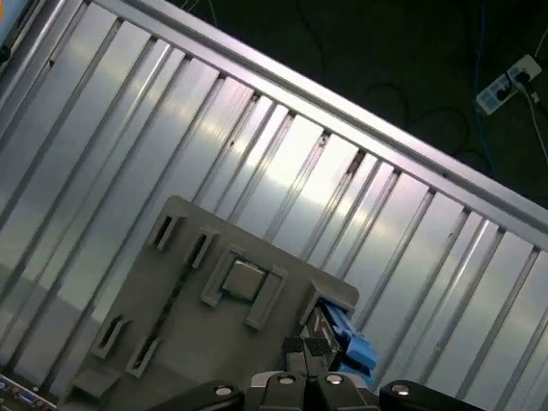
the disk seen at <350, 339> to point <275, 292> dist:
141 millimetres.
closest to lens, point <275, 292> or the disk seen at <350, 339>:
The disk seen at <350, 339>.
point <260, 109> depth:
382 millimetres.
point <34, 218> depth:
377 millimetres.
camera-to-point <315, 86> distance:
383 millimetres.
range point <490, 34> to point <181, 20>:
1199 millimetres.
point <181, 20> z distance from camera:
386 millimetres.
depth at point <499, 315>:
372 millimetres.
